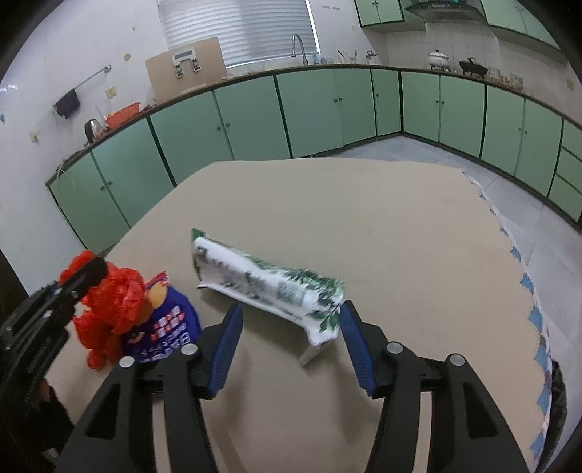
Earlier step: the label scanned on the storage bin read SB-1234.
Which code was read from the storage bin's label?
SB-1234
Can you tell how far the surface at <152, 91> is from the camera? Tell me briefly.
1073 millimetres or so.
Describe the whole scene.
The view is of a kitchen with a pale tabletop in the foreground, holding a long green and white object and some red and blue items at the left. Black gripper parts come into view along the bottom and left edges. Behind the table, a counter with green cupboards runs along the walls, with a window with blinds above it.
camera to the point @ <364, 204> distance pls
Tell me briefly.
That's 252 millimetres.
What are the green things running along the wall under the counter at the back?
Kitchen cabinets
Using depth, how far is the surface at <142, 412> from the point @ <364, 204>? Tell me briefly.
The distance is about 269 millimetres.
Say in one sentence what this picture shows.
A black robotic gripper is over a light-coloured table with a few colourful items on it, in a kitchen.
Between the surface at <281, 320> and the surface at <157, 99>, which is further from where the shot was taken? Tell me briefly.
Probably the surface at <157, 99>.
